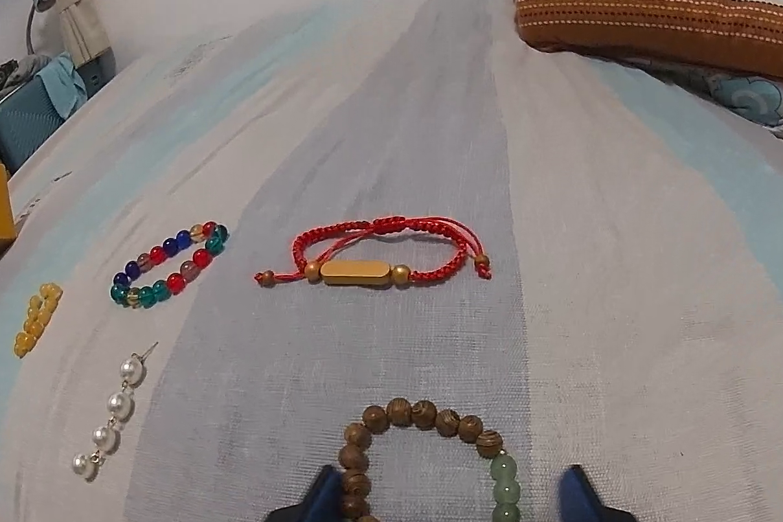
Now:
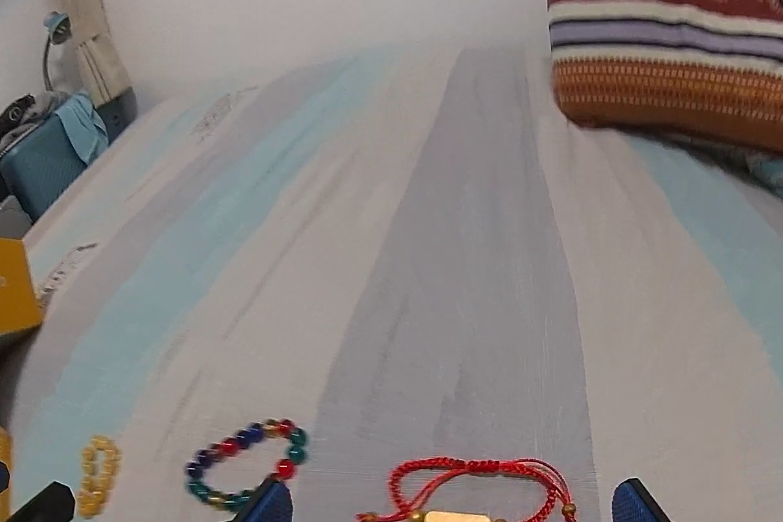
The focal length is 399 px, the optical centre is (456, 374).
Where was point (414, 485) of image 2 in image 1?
[318, 249]
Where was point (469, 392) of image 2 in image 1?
[387, 187]
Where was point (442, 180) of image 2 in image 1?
[393, 76]
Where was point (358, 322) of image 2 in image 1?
[294, 158]
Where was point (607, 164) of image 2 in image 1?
[558, 69]
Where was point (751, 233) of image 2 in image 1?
[703, 124]
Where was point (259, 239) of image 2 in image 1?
[218, 129]
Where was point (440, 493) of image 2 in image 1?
[343, 254]
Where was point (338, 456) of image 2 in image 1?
[251, 241]
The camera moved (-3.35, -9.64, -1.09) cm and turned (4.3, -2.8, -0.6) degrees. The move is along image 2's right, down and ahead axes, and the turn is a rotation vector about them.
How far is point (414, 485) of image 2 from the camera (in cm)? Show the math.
Same point in image 1: (318, 249)
Lens distortion: too large to triangulate
Estimated depth ≈ 18.4 cm
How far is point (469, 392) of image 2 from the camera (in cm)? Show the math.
Same point in image 1: (387, 187)
Lens distortion: too large to triangulate
Estimated depth ≈ 21.7 cm
